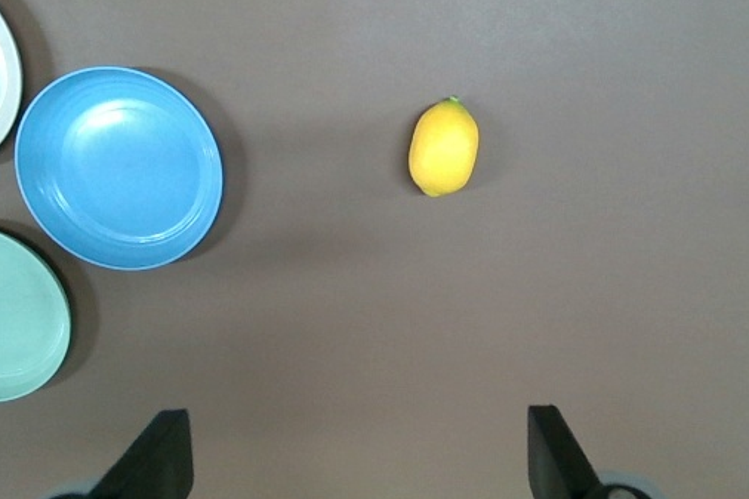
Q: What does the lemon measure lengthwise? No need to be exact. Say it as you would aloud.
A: Nine centimetres
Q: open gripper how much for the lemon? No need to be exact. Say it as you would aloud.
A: Six centimetres
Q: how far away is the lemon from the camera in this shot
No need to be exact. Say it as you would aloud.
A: Fifty-one centimetres
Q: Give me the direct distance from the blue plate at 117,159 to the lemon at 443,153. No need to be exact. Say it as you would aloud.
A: Thirty-two centimetres
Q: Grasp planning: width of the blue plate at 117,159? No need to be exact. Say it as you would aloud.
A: Twenty centimetres
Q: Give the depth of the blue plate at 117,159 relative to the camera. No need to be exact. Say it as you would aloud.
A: Fifty-seven centimetres
